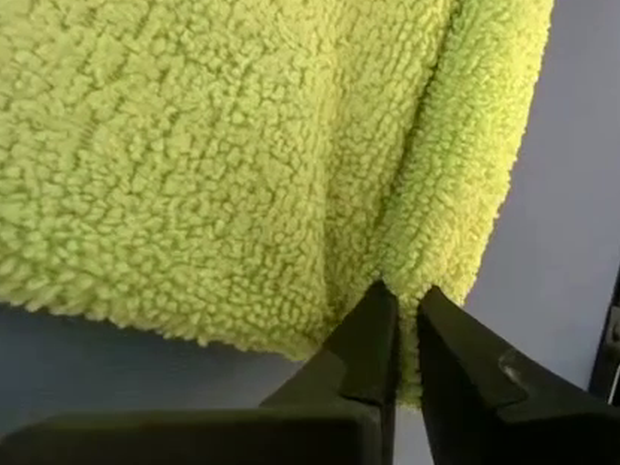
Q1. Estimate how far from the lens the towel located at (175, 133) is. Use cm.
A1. 8.9 cm

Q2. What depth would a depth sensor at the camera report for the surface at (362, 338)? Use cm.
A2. 7.9 cm

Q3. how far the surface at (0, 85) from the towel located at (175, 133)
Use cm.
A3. 2.6 cm

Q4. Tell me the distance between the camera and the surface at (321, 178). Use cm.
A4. 10.7 cm

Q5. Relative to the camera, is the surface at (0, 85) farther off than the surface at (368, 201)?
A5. no

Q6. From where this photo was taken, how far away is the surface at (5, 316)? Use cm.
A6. 8.5 cm

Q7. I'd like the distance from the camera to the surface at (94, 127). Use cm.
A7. 8.3 cm

